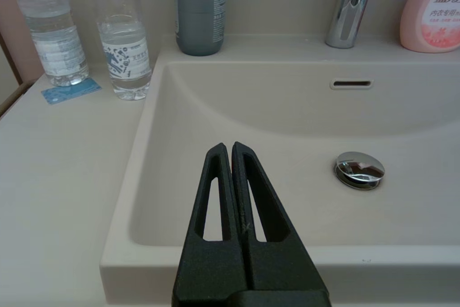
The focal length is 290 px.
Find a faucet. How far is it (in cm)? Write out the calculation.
Location: (345, 38)
Opposite edges: (332, 18), (359, 26)
Size in the image = sqrt((359 - 332)**2 + (26 - 18)**2) = 28 px
Actual size ~ 4.2 cm
Depth = focal length * actual size / size in the image = 290 * 4.2 / 28 = 43.5 cm
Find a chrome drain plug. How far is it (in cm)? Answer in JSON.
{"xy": [359, 170], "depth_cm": 40.9}
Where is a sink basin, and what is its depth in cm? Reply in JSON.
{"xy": [395, 237], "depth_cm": 33.9}
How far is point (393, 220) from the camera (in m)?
0.358
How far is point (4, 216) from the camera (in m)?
0.289
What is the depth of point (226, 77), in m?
0.436
